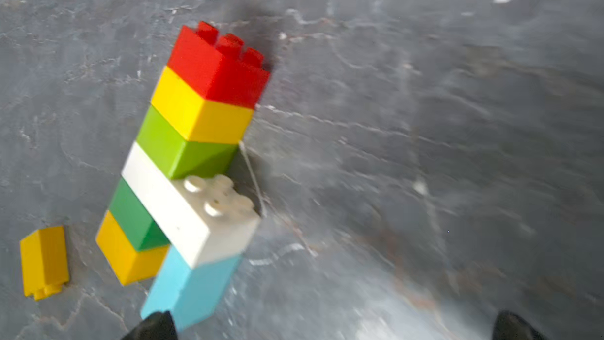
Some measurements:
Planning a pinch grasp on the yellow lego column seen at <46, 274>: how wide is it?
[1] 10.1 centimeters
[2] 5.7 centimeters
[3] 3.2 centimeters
3
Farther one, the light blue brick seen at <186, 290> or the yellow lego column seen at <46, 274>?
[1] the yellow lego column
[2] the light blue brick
1
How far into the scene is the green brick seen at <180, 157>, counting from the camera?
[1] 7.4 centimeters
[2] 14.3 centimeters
2
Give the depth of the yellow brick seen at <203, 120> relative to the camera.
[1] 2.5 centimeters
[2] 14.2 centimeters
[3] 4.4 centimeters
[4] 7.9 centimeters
2
